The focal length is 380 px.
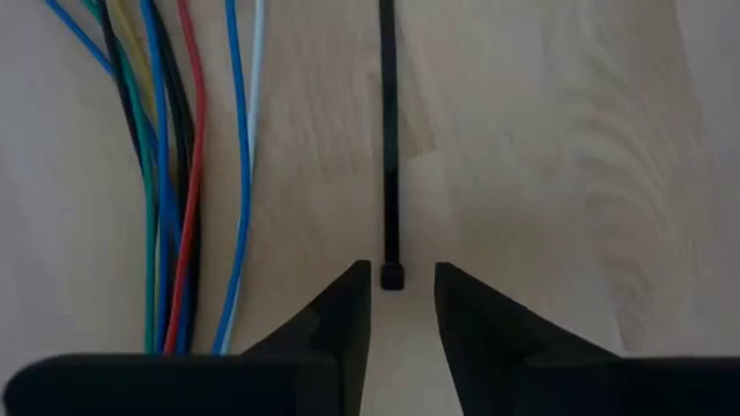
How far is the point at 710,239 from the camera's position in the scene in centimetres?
11.9

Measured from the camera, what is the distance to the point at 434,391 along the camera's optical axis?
0.119m

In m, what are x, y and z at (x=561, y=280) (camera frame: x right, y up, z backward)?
(0.060, -0.022, -0.119)

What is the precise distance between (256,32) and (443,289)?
9.2 cm

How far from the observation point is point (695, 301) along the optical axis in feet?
0.395

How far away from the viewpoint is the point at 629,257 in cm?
11.9

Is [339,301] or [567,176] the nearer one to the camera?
[339,301]

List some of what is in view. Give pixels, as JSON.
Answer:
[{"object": "cables", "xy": [163, 173]}]

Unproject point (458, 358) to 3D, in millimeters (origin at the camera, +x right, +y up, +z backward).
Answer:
(20, -34, -85)

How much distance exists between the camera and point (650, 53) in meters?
0.115

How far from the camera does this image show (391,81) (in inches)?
4.46

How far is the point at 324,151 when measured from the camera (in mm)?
114

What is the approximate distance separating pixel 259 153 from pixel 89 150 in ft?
0.168

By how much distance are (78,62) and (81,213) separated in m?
0.045

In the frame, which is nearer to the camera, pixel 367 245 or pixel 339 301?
pixel 339 301

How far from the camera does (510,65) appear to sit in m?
0.114
